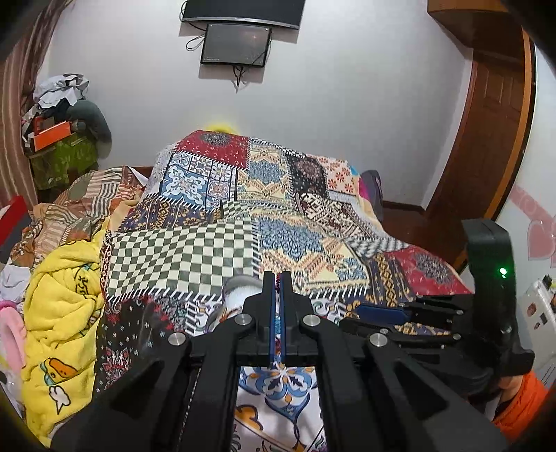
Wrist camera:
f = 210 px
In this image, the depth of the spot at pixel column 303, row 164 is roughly 76.1 centimetres.
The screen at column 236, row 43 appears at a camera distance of 91.2 centimetres.
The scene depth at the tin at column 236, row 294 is 24.8 centimetres.
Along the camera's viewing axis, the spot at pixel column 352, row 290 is 29.2 centimetres out.
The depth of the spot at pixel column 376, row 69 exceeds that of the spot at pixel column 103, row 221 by 54.7 centimetres.
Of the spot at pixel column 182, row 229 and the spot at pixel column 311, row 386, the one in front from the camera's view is the spot at pixel column 311, row 386.
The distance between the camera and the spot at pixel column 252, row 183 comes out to 63.7 centimetres.
